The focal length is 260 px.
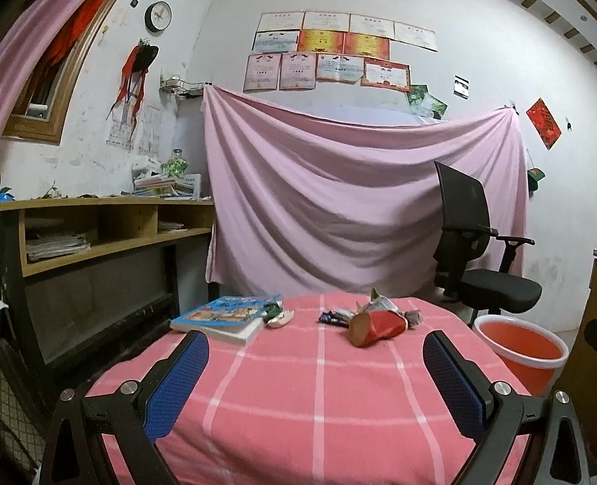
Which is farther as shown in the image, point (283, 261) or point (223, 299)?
point (283, 261)

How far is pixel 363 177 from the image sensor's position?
119.7 cm

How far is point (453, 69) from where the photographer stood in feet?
3.56

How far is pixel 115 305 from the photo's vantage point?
940 mm

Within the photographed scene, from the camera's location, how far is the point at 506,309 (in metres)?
0.62

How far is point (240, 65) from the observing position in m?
1.23

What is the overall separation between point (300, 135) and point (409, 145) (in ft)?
1.82

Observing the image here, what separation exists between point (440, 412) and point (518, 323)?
20.71 inches

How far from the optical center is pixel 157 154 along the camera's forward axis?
1.19m

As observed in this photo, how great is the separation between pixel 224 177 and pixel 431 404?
1213mm

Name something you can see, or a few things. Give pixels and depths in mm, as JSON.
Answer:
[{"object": "book", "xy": [225, 314], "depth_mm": 407}, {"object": "table", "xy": [320, 421], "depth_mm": 200}, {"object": "crushed red can", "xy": [376, 327], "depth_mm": 343}]

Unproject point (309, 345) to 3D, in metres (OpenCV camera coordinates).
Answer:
(0.015, 0.147, 0.347)

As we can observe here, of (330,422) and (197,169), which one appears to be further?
(197,169)

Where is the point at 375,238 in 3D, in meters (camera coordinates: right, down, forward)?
(0.369, -0.023, 1.197)

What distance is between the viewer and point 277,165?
1191 mm

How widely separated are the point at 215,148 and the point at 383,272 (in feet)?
3.41

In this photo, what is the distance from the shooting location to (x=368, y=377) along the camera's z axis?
0.27m

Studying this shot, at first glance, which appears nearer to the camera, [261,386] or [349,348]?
[261,386]
